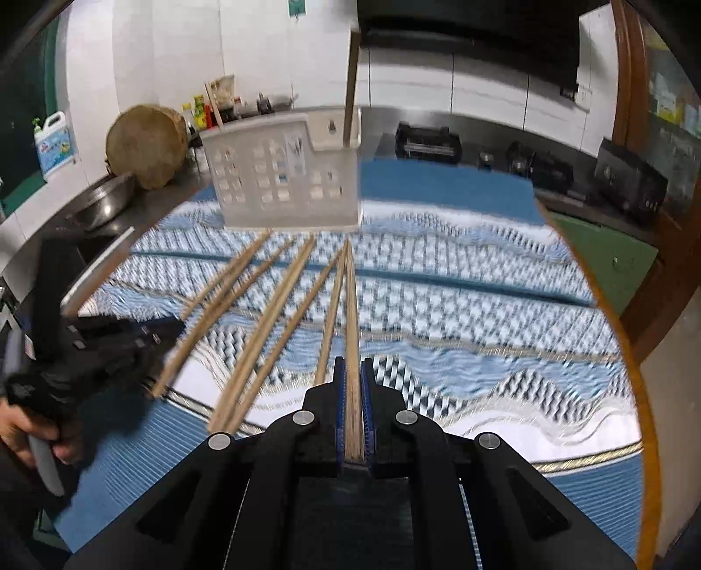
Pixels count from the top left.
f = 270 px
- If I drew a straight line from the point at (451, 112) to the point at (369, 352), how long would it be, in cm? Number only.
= 108.3
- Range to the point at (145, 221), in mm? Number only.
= 469
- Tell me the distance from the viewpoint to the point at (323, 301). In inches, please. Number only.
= 9.5
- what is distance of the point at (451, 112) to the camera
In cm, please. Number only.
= 83.6
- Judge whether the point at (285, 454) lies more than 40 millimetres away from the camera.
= Yes.
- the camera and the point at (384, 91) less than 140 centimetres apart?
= Yes.
